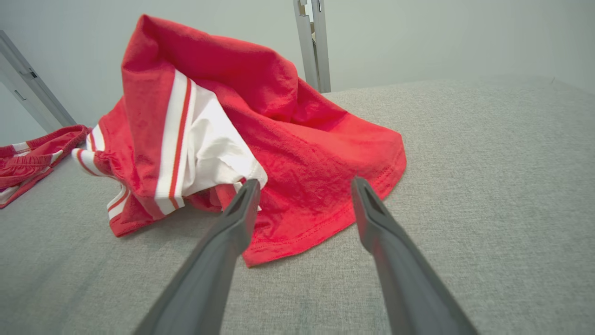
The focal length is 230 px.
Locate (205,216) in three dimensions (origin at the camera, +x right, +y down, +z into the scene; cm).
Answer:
(-9.3, 5.1, 23.0)

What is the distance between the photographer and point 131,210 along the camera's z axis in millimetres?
206

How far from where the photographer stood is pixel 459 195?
0.201m

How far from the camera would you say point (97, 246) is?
229 mm

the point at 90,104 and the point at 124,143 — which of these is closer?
the point at 124,143

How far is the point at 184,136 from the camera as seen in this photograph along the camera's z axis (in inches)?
6.80

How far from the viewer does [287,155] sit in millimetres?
197

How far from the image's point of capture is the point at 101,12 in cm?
64.2

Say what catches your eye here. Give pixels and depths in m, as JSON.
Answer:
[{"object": "garment", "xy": [278, 130], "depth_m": 0.194}]

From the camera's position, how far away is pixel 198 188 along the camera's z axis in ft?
0.614

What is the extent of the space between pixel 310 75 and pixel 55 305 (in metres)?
0.704

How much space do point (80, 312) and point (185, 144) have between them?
177 millimetres

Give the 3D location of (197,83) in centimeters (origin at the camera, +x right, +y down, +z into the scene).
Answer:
(-8.6, -7.0, 19.4)

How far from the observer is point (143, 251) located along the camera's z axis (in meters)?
0.214

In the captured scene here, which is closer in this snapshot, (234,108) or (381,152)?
(234,108)

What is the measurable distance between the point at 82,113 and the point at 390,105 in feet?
3.686

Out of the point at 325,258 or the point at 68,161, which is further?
the point at 68,161

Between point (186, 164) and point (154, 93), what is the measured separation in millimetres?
56
